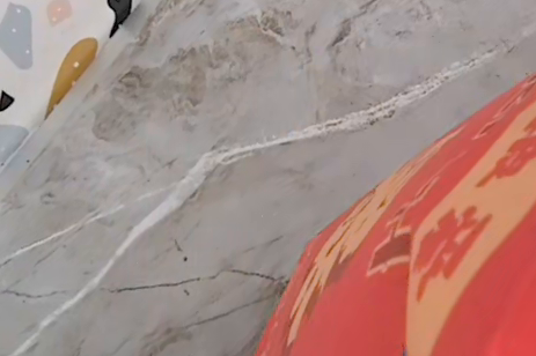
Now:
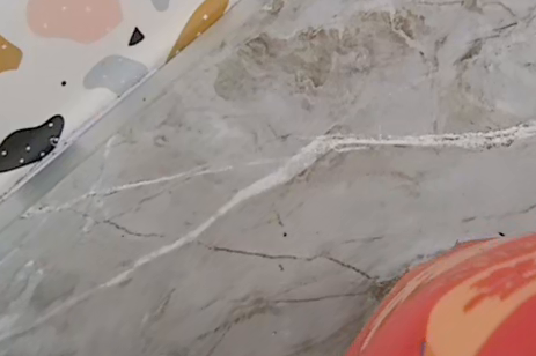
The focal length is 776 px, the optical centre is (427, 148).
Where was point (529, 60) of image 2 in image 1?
[399, 29]
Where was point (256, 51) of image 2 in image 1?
[129, 86]
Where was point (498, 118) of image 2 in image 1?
[377, 92]
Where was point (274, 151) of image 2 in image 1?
[163, 180]
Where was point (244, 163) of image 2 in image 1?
[135, 199]
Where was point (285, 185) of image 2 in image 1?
[178, 210]
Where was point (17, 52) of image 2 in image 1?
out of view
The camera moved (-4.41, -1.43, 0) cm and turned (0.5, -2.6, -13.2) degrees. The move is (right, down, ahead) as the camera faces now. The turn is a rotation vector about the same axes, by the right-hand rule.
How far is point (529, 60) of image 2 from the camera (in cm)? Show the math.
In image 1: (399, 29)
Lens distortion: small, but non-square pixels can throw off triangulation
Depth by eye ≈ 48.7 cm
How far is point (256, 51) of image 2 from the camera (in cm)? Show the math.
In image 1: (129, 86)
Lens distortion: small, but non-square pixels can throw off triangulation
Depth by eye ≈ 51.3 cm
